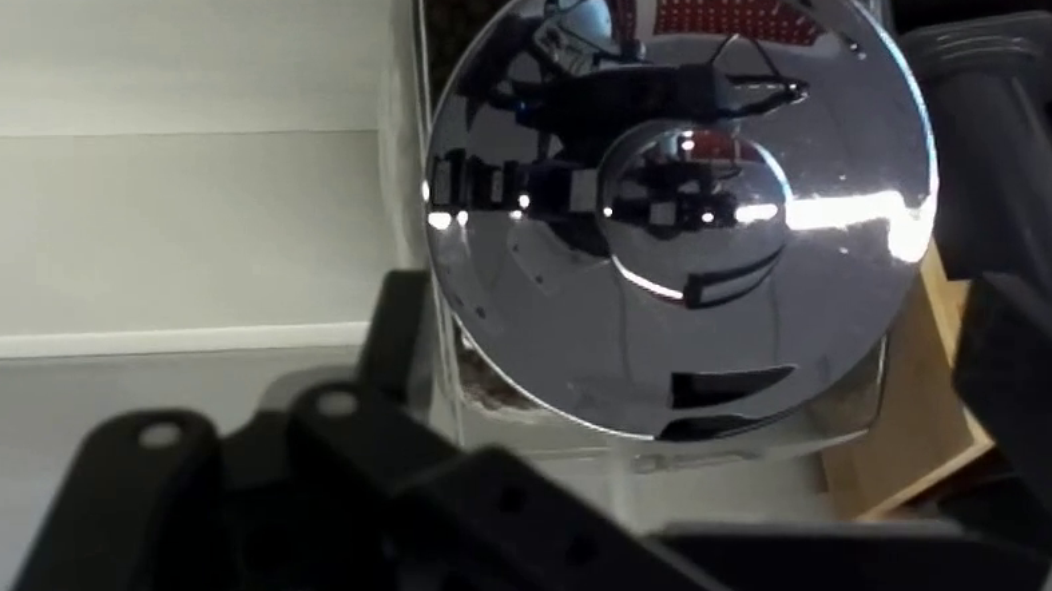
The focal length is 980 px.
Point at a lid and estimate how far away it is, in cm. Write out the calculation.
Pixel: (682, 165)
Edge pixels: (426, 166), (932, 212)
Span in the image = √((932 - 426)² + (212 - 166)²) = 508 px
True span ≈ 12.5 cm
Depth = focal length · true span / span in the image = 980 · 12.5 / 508 = 24.1 cm
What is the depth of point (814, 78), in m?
0.237
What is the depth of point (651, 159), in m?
0.229
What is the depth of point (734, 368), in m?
0.239
